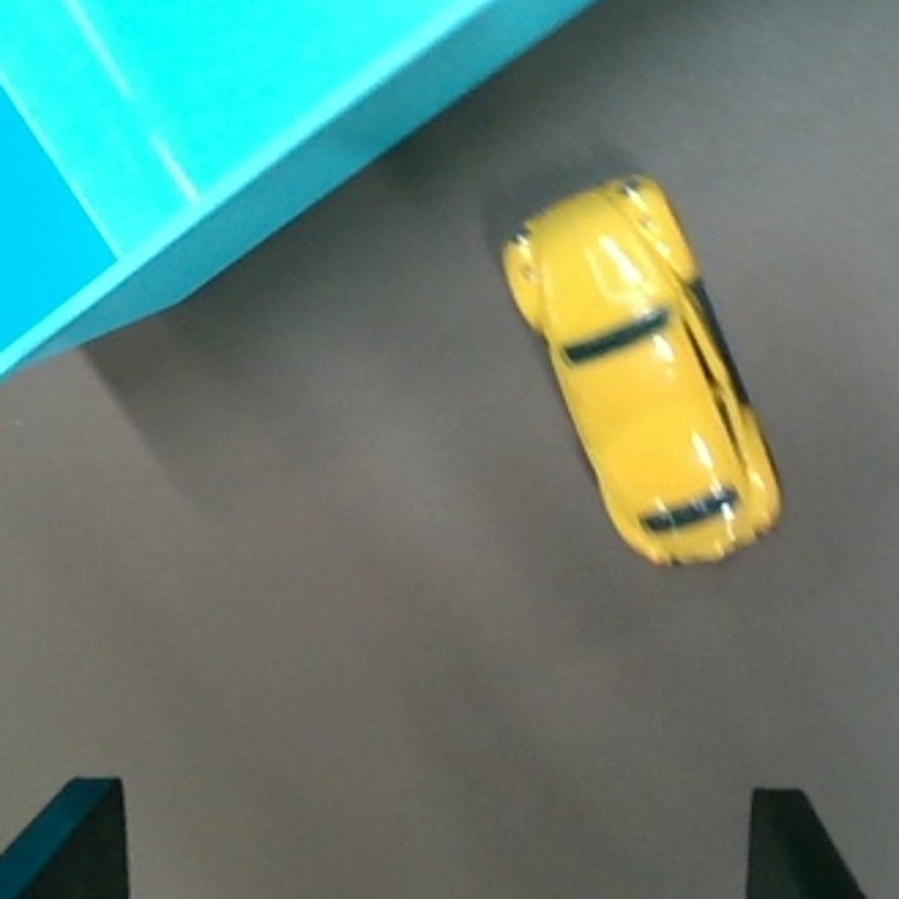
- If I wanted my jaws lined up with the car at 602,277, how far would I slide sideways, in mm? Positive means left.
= -34
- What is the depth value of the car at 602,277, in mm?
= 268
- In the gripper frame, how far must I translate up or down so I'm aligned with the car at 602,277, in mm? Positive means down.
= -95
